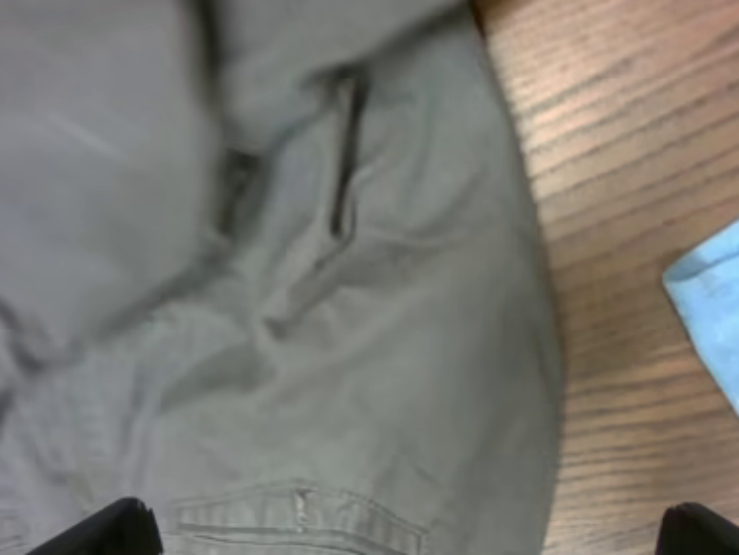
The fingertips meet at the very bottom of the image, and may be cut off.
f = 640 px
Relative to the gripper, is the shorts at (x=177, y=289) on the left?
Yes
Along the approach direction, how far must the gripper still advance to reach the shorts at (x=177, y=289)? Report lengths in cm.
22.4
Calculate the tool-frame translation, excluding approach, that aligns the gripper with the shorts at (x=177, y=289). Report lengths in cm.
left by 11.8 and down by 5.6
